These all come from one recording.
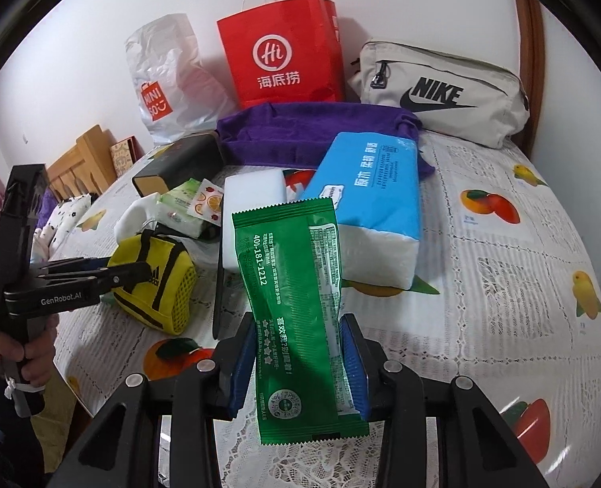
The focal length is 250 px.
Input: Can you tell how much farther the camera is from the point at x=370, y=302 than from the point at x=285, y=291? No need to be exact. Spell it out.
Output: fifty-six millimetres
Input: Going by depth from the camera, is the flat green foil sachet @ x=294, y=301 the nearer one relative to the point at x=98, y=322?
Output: yes
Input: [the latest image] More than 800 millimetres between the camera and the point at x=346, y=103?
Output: no
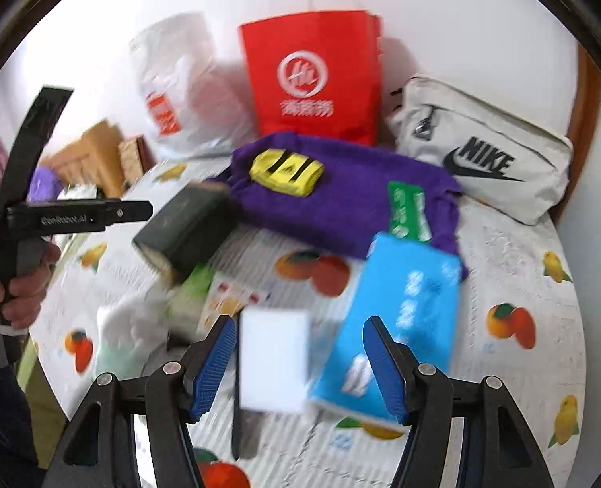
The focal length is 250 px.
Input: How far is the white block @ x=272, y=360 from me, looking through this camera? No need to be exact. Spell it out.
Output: one hundred fifty-nine millimetres
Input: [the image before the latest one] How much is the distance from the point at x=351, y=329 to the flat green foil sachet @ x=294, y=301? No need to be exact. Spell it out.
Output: twenty-nine millimetres
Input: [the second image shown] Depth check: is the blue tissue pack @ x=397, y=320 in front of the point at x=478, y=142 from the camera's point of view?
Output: yes
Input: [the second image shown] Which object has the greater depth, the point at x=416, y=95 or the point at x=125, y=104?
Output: the point at x=125, y=104
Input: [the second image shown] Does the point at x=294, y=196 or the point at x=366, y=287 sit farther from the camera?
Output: the point at x=294, y=196
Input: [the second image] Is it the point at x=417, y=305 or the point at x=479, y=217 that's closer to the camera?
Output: the point at x=417, y=305
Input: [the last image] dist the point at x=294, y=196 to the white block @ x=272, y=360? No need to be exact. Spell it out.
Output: two hundred forty-one millimetres
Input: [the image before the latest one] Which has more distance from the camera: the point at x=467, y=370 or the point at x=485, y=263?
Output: the point at x=485, y=263
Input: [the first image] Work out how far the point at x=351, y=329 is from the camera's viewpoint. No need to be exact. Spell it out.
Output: ninety-seven millimetres
